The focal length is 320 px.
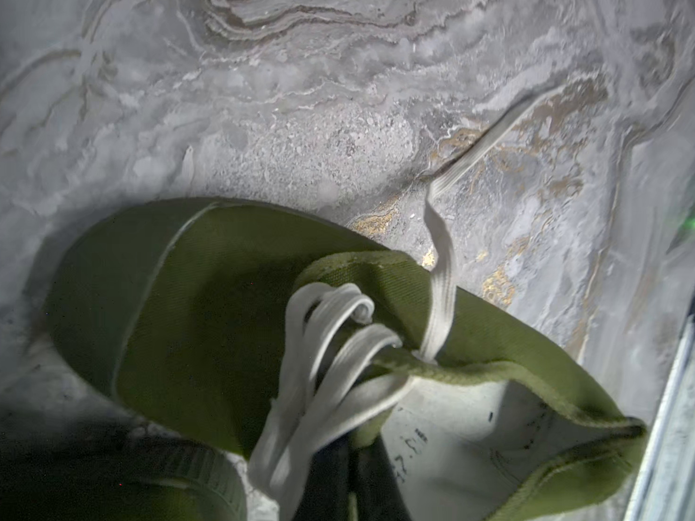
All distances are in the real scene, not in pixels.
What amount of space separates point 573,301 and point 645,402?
0.365 feet

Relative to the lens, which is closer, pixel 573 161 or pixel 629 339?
pixel 573 161

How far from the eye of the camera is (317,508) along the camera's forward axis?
0.062 metres

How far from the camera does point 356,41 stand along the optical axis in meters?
0.174

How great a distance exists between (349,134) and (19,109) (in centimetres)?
15.4

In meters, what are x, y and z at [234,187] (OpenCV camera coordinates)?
(-0.059, -0.036, 0.167)

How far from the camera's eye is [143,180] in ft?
0.517

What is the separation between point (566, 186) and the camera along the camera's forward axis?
21.6cm

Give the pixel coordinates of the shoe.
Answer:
(204, 298)

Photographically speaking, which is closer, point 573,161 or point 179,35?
point 179,35

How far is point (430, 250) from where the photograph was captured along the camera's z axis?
197mm

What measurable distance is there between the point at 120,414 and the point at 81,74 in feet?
0.510

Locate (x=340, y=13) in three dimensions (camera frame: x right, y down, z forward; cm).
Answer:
(-0.3, -12.9, 17.1)

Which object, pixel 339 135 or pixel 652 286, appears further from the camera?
pixel 652 286

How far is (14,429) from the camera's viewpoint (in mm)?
155

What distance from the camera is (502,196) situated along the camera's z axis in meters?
0.205

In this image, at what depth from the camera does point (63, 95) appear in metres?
0.148

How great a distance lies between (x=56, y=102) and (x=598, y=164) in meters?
0.324
